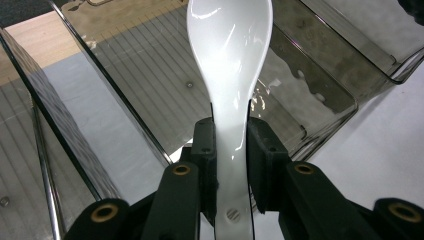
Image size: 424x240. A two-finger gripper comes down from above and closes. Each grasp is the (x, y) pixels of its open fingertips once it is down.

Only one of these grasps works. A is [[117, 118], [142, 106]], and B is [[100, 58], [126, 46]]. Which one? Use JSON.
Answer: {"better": "A", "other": "finger_hits_object"}

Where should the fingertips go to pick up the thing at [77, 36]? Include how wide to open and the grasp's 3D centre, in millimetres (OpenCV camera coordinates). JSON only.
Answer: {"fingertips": [[102, 102], [130, 87]], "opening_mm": 26, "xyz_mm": [-82, -22, 186]}

